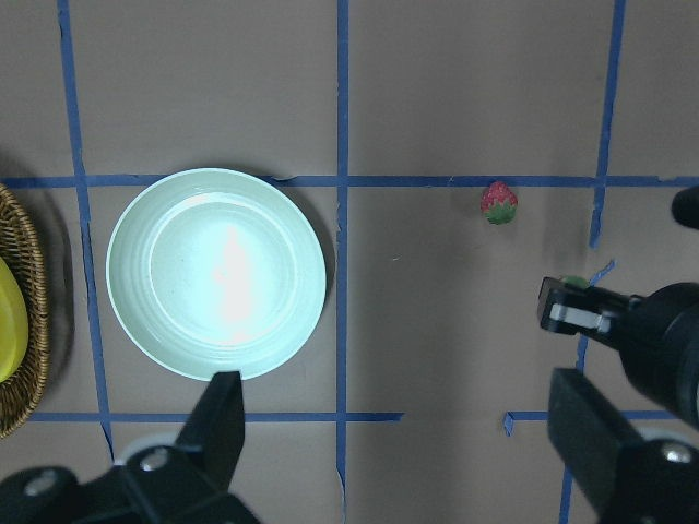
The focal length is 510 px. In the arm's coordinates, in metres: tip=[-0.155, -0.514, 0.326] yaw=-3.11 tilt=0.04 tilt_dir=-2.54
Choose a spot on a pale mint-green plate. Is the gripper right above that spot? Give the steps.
Pale mint-green plate: at (216, 268)
Spot straight below the gripper: (366, 238)
Offset right in the picture ≈ -0.138 m
Offset up in the picture ≈ -0.024 m
Picture right, in the arm's axes = (cos(yaw), sin(yaw)) = (cos(-3.11), sin(-3.11)) = (-1.000, -0.032)
Picture up, in the arm's axes = (-sin(yaw), cos(yaw)) = (0.032, -1.000)
Move = offset right × picture right + offset up × picture up = -0.138 × (-1.000, -0.032) + (-0.024) × (0.032, -1.000) = (0.137, 0.028) m
Goal = tip + move = (-0.155, -0.514) + (0.137, 0.028) = (-0.018, -0.486) m
Distance to move = √(0.137² + 0.028²) = 0.140 m
Lined up (within 0.02 m)? 0.140 ≥ 0.02, so no
